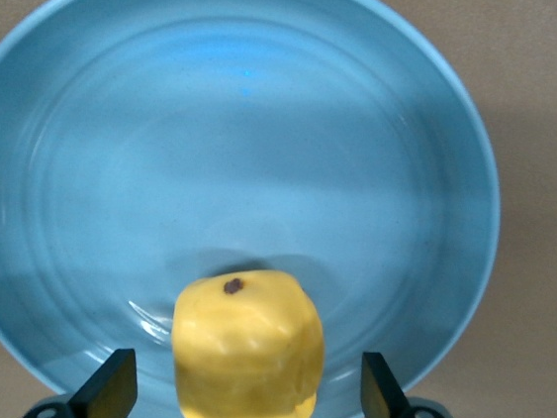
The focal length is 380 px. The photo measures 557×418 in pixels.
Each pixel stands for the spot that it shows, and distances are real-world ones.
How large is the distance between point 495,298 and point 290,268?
0.101 metres

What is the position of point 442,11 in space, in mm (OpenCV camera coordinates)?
(58, -69, 135)

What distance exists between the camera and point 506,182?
160mm

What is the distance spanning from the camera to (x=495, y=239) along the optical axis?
139 mm

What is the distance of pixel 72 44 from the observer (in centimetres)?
12.1

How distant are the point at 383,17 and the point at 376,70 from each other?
2.3 cm

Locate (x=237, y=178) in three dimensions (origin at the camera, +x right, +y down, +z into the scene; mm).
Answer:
(-16, -12, 150)

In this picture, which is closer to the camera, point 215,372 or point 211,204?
point 215,372

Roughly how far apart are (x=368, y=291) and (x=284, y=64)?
10.0 centimetres

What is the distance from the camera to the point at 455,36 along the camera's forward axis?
13.9 cm

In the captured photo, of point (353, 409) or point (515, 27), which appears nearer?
point (515, 27)

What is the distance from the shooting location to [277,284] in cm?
13.8

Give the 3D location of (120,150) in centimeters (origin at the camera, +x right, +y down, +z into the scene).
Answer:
(-5.9, -2.2, 14.4)

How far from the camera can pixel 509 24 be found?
138 millimetres

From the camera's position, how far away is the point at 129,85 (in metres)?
0.134

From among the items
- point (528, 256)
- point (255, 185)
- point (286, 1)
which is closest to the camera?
point (286, 1)

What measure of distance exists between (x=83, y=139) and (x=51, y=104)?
0.015 meters

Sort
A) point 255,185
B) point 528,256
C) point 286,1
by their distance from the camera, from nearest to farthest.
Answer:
point 286,1, point 255,185, point 528,256

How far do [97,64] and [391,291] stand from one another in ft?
0.470

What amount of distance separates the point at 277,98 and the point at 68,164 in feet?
0.270

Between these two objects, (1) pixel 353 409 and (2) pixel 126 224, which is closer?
(2) pixel 126 224

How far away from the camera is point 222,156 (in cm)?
14.7

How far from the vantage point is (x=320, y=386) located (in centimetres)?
18.0
